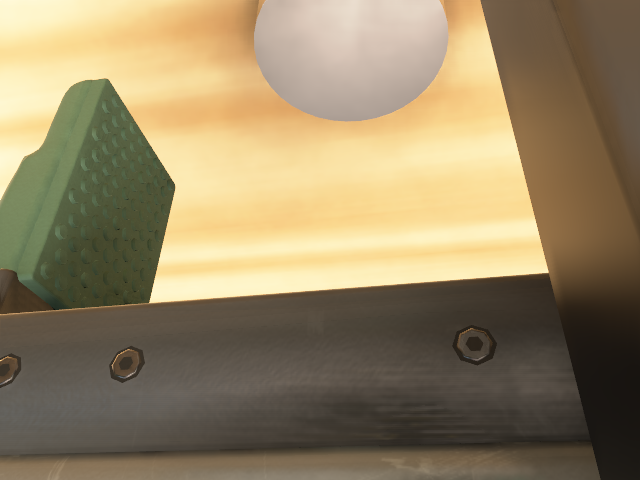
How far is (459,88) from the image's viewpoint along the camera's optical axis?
19.2 centimetres

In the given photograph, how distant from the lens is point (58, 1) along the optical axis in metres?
0.17

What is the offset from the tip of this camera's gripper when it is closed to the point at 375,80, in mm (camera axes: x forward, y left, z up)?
(40, -14, 19)

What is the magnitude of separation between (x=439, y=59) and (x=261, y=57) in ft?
0.17

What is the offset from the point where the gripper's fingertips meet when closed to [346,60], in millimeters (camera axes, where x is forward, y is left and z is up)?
(34, -5, 23)

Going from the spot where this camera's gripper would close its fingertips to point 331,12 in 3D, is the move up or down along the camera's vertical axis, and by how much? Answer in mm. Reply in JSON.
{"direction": "up", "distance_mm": 32}

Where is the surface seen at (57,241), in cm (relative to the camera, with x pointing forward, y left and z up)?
(9.9, 4.8, 0.0)

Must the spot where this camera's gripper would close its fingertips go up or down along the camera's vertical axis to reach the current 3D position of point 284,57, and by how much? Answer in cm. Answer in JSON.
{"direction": "up", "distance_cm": 2.4}

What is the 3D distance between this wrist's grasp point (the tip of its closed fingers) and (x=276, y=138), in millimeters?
89

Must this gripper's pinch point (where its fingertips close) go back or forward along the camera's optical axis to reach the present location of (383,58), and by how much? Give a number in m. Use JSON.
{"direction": "forward", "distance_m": 0.033}

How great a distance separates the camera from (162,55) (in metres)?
0.18

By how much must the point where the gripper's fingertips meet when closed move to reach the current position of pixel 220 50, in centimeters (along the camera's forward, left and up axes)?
(5.3, 3.6, 3.3)

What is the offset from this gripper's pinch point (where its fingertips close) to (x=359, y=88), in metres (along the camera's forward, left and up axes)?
(0.042, -0.009, 0.017)

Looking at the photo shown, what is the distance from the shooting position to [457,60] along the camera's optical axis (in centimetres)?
18.2

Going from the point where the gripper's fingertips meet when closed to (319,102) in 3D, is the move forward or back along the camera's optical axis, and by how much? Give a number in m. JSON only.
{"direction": "forward", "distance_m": 0.047}

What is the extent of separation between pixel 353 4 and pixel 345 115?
4.0 centimetres

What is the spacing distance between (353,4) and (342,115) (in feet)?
0.13

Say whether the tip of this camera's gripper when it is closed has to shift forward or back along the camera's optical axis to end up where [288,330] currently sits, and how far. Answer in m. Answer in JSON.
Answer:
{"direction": "back", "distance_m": 0.060}

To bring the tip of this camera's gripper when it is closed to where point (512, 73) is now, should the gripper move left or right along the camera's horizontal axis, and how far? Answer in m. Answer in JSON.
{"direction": "right", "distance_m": 0.020}

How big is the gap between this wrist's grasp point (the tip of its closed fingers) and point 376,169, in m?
0.10
